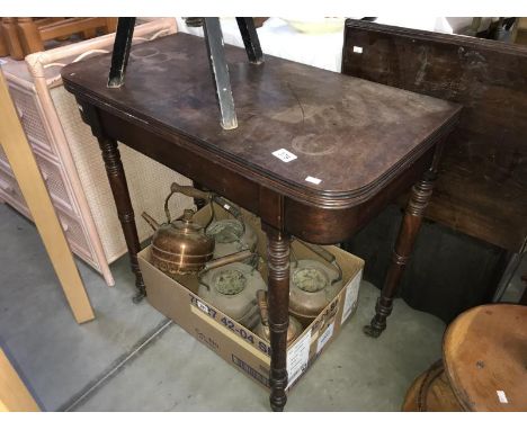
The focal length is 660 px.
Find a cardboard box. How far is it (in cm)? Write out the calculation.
Location: (239, 334)
Edges: (149, 301), (345, 321)
Size in pixels = √((345 - 149)² + (321 - 301)²) = 197 px
Actual size ≈ 52.8 cm
Distance = focal length × actual size / size in pixels = 660 × 52.8 / 197 = 176.9 cm
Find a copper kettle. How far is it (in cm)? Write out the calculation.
Location: (185, 241)
Edges: (144, 212), (207, 268)
Size in pixels = √((207 - 144)² + (268 - 212)²) = 84 px
Actual size ≈ 23.1 cm
Distance = focal length × actual size / size in pixels = 660 × 23.1 / 84 = 181.5 cm
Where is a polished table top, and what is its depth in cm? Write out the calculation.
Location: (244, 162)
Edges: (65, 84), (423, 203)
Size in pixels = √((423 - 65)² + (203 - 84)²) = 377 px
Actual size ≈ 79.3 cm
Distance = focal length × actual size / size in pixels = 660 × 79.3 / 377 = 138.8 cm
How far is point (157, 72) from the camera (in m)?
1.596
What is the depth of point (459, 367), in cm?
138.6
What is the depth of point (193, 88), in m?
1.517
